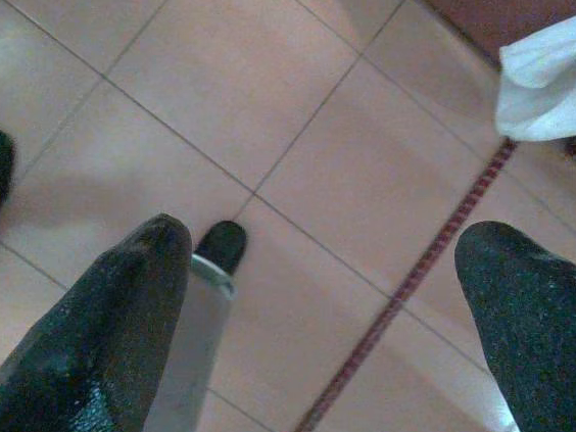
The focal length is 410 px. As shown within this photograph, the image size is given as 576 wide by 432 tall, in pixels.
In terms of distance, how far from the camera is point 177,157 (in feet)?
2.121

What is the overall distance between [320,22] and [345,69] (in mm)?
86

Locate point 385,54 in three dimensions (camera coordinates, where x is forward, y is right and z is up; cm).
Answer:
(68.0, 16.2, 26.9)

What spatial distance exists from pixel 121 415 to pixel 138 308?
0.016 meters

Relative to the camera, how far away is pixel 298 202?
0.672 meters

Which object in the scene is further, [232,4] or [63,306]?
[232,4]

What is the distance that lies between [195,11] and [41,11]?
227 millimetres

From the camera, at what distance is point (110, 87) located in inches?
24.55

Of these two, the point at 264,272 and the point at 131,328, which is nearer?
the point at 131,328

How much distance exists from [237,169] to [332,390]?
1.316 feet

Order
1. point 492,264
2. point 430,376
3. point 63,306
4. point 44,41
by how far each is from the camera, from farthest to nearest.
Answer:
point 430,376, point 44,41, point 492,264, point 63,306

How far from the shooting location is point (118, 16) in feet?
2.042

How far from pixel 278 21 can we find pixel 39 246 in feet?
1.677

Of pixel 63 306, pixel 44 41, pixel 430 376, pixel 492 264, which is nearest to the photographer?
pixel 63 306

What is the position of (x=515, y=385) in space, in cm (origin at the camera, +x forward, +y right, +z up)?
(7.8, 4.3, -3.2)

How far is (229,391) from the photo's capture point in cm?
66.6

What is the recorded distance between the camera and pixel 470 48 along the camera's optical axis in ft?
2.281

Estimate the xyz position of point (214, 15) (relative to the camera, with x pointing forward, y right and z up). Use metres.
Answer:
(0.641, -0.115, 0.315)

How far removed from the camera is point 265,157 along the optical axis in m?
0.660

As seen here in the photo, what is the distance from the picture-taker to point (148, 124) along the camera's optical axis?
63.3 cm

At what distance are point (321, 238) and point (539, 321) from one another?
61.0 centimetres

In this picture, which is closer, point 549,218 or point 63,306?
point 63,306

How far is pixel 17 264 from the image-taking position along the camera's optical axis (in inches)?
24.46
